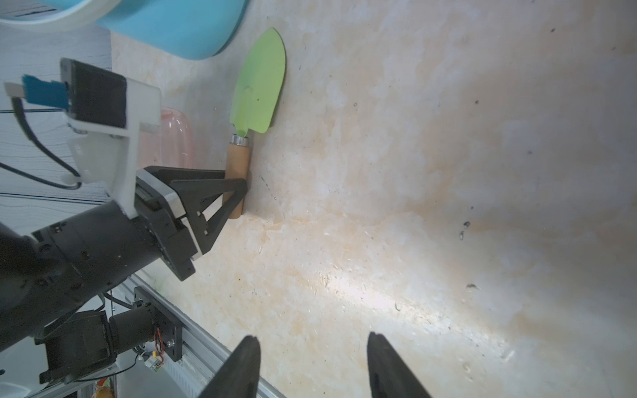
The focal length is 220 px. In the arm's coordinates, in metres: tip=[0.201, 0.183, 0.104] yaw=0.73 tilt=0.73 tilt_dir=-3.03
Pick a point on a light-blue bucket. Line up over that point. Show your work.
Light-blue bucket: pixel (189, 28)
Where the gripper would land: (387, 276)
Gap right in the image ≈ -0.177 m
Gap up in the image ≈ 0.207 m
Image right, in the arm's axes = (cos(yaw), sin(yaw)) = (cos(0.73), sin(0.73)) = (0.745, 0.667)
Image up, in the arm's axes = (-sin(yaw), cos(yaw)) = (-0.667, 0.745)
Move = gap right · image right + gap up · image up = -0.177 · (0.745, 0.667) + 0.207 · (-0.667, 0.745) = (-0.270, 0.036) m
New position = tip + move = (0.201, 0.183) + (-0.270, 0.036) = (-0.069, 0.219) m
Distance to move = √((-0.270)² + 0.036²) = 0.272 m
Lined up before moving (within 0.02 m)? 0.272 ≥ 0.02, so no
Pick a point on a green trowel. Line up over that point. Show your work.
Green trowel: pixel (257, 89)
Where the gripper would land: (387, 276)
Gap right in the image ≈ -0.129 m
Gap up in the image ≈ 0.157 m
Image right, in the arm's axes = (cos(yaw), sin(yaw)) = (cos(0.73), sin(0.73)) = (0.745, 0.667)
Image up, in the arm's axes = (-sin(yaw), cos(yaw)) = (-0.667, 0.745)
Move = gap right · image right + gap up · image up = -0.129 · (0.745, 0.667) + 0.157 · (-0.667, 0.745) = (-0.201, 0.031) m
New position = tip + move = (0.201, 0.183) + (-0.201, 0.031) = (0.000, 0.214) m
Distance to move = √((-0.201)² + 0.031²) = 0.203 m
Lined up before moving (within 0.02 m)? 0.203 ≥ 0.02, so no
